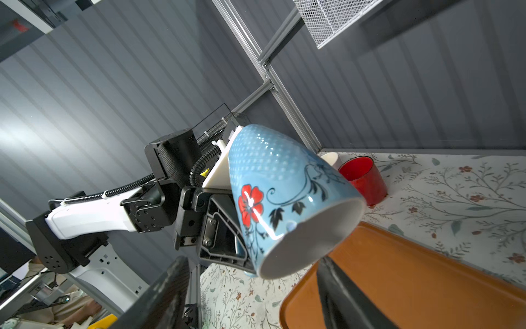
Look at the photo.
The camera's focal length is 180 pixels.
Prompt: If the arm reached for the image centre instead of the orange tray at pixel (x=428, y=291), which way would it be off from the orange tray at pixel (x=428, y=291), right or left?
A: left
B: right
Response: A: left

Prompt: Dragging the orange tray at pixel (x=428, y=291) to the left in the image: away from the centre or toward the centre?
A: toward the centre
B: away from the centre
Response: A: toward the centre

